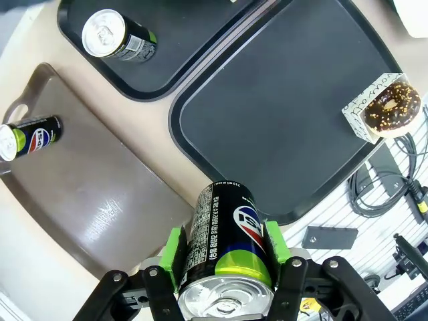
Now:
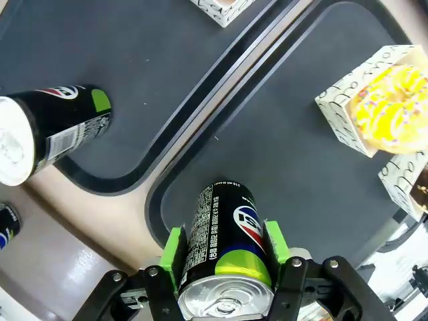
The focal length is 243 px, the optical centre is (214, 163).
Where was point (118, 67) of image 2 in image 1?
[164, 19]
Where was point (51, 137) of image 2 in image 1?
[131, 35]
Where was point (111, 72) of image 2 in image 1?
[159, 22]
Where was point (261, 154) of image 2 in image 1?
[252, 81]
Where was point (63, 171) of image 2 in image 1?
[113, 84]
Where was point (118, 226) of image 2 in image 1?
[145, 130]
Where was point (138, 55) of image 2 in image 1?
[178, 13]
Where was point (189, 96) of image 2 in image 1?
[208, 40]
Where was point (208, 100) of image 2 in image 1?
[219, 43]
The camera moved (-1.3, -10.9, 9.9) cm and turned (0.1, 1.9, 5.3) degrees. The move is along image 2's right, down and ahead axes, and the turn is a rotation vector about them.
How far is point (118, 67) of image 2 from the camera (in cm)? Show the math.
In image 1: (164, 19)
Lens distortion: too large to triangulate
Depth ≈ 19.5 cm
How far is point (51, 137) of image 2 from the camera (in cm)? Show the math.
In image 1: (131, 35)
Lens distortion: too large to triangulate
Depth ≈ 11.6 cm
